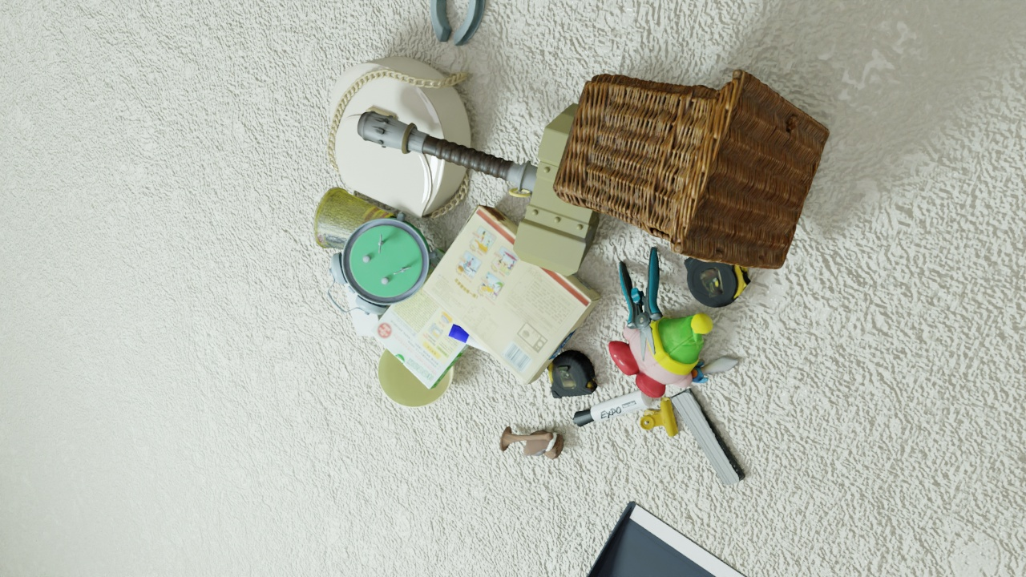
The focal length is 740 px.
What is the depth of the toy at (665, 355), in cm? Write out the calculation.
Endpoints: (610, 357), (712, 320)
Actual size ≈ 13.4 cm
Apparent size = √((712 - 610)² + (357 - 320)²) = 109 px
Depth = focal length × actual size / apparent size = 740 × 13.4 / 109 = 91.0 cm
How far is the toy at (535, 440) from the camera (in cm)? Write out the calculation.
Endpoints: (500, 438), (563, 446)
Actual size ≈ 9.5 cm
Apparent size = √((563 - 500)² + (446 - 438)²) = 64 px
Depth = focal length × actual size / apparent size = 740 × 9.5 / 64 = 109.8 cm
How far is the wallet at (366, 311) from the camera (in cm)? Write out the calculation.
Endpoints: (345, 287), (386, 310)
Actual size ≈ 7.7 cm
Apparent size = √((386 - 345)² + (310 - 287)²) = 47 px
Depth = focal length × actual size / apparent size = 740 × 7.7 / 47 = 121.2 cm
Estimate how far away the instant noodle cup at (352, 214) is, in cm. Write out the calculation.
Endpoints: (314, 217), (395, 217)
Actual size ≈ 12.5 cm
Apparent size = 395 - 314 = 81 px
Depth = focal length × actual size / apparent size = 740 × 12.5 / 81 = 114.2 cm
